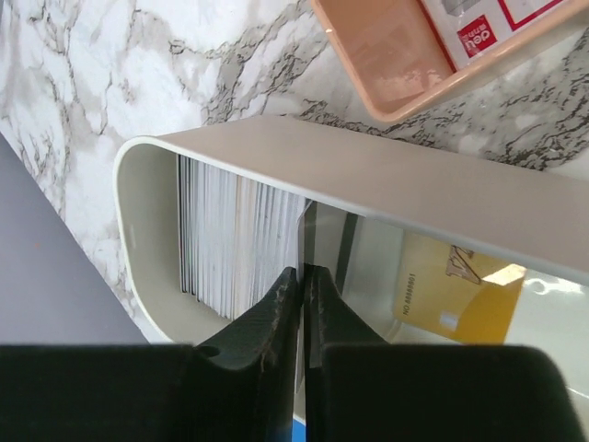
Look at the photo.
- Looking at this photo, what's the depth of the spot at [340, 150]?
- 0.155 m
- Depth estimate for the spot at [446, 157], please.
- 0.155 m
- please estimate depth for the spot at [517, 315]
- 0.165 m
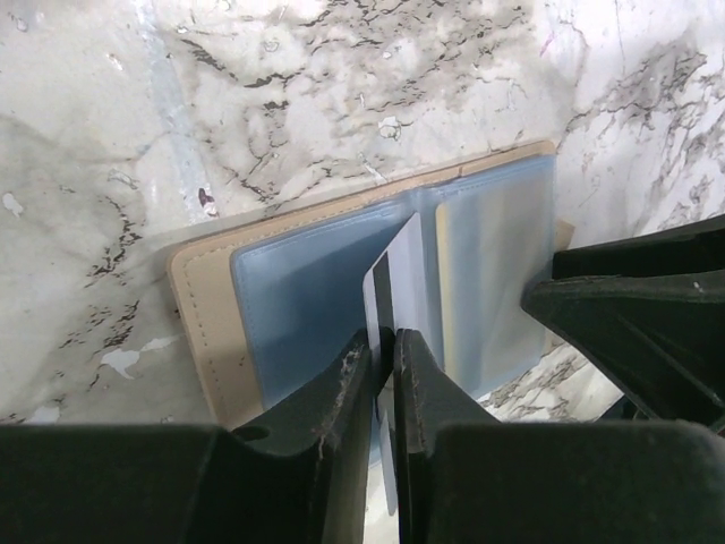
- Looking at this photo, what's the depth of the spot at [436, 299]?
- 0.175 m
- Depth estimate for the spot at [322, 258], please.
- 0.150 m
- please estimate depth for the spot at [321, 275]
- 0.152 m
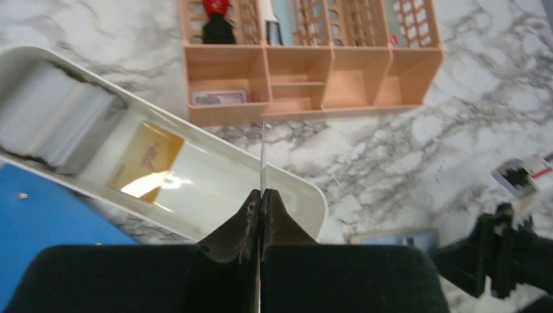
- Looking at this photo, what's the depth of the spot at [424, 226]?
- 0.432 m
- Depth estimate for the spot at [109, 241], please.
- 0.294 m
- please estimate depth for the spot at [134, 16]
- 0.348 m
